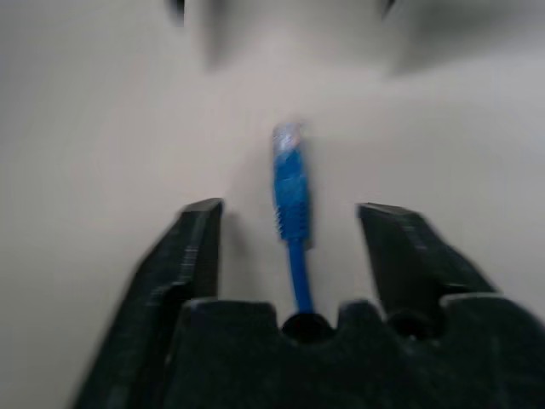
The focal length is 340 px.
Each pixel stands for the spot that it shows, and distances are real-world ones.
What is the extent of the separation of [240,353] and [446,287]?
0.04m

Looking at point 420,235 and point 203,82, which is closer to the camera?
point 420,235

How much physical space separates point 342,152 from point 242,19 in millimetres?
71

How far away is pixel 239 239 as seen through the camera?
0.356 feet

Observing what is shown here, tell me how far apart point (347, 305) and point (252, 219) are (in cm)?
5.5

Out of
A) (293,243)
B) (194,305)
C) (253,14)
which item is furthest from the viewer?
(253,14)

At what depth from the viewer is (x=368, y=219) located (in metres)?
0.10

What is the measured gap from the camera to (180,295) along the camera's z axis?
0.06 meters

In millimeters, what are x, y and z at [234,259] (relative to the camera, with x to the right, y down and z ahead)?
(-10, 18, 107)

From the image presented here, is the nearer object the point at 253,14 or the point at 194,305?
the point at 194,305

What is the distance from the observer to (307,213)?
0.358 feet

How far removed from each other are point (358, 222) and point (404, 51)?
2.94 inches

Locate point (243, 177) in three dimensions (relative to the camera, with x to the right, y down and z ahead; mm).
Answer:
(-8, -9, 115)

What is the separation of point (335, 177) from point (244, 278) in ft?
0.15

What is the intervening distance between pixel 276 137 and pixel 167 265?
0.222 ft

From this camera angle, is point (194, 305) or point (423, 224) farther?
point (423, 224)

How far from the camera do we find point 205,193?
0.373ft

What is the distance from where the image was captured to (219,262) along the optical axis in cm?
9.9

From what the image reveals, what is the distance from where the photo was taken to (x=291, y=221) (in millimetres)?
107

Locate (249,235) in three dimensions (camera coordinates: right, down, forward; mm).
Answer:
(-6, 10, 109)

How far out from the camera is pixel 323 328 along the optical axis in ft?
0.21

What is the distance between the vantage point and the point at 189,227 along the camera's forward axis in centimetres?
7.8

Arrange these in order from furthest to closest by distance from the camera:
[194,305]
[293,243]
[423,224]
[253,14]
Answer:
1. [253,14]
2. [293,243]
3. [423,224]
4. [194,305]
